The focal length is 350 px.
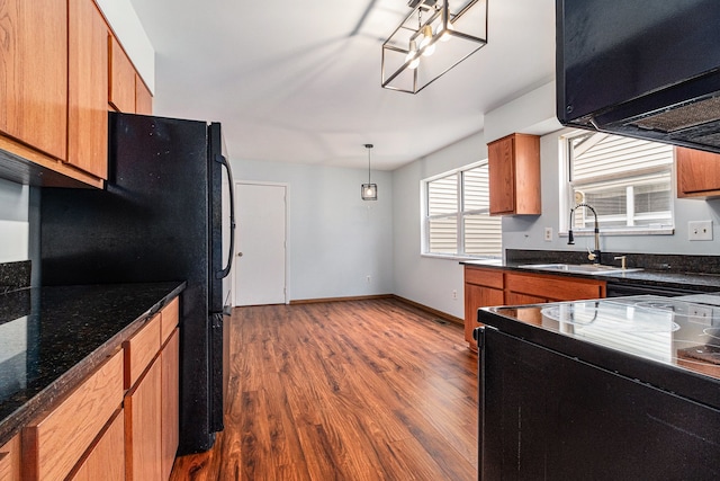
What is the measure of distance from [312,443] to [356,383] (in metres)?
0.78

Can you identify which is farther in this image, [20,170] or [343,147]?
[343,147]

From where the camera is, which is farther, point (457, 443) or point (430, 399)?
point (430, 399)

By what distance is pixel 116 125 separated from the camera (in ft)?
5.65

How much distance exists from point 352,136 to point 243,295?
2938mm

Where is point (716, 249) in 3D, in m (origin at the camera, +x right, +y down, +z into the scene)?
(2.13, 0.05, 2.12)

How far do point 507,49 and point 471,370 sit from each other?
241 cm

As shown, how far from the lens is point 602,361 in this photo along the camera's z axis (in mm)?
634

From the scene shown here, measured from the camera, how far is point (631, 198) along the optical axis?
8.86ft

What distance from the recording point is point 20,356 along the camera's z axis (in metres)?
0.70

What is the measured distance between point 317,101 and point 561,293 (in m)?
2.56

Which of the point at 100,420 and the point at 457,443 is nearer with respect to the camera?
the point at 100,420

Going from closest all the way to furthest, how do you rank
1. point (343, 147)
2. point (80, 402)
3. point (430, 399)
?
point (80, 402) < point (430, 399) < point (343, 147)

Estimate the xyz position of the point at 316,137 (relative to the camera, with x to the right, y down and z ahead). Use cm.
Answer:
(-54, -127, 438)

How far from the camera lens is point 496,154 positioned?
3.41 metres

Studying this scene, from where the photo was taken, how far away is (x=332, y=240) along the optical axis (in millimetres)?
5969

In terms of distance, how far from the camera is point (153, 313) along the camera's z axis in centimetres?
122

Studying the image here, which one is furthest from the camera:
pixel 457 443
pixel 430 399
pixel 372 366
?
pixel 372 366

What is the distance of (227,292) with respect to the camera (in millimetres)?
2211

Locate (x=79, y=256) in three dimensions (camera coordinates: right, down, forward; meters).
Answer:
(-1.34, 0.08, 1.69)

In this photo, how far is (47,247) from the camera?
5.48 ft

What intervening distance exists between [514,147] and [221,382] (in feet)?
9.78

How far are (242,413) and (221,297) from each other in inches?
33.8
